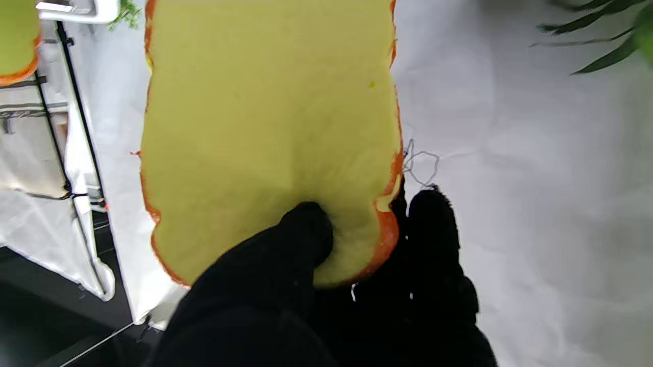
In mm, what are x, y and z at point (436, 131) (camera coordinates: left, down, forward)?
(-250, -137, 602)

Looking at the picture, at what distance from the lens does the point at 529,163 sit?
1.705ft

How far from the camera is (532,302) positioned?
0.532 meters

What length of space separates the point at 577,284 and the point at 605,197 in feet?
0.543

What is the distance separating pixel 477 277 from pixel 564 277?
5.70 inches

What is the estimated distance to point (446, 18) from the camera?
585mm

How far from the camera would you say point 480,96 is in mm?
554

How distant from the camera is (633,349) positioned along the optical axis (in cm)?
48.2

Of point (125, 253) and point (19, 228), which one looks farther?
point (19, 228)

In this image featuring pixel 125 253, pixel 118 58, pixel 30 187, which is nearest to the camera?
pixel 118 58

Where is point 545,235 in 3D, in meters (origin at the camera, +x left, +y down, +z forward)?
(-0.421, 0.076, 0.519)

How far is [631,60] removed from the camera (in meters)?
0.444

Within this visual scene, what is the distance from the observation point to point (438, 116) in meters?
0.601

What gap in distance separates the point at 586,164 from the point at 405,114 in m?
0.341

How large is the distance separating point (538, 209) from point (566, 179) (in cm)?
6.9

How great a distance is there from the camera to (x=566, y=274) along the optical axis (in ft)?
1.672

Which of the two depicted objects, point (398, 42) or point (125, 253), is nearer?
point (398, 42)

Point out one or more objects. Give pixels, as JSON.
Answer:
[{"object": "slice", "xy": [270, 133]}]
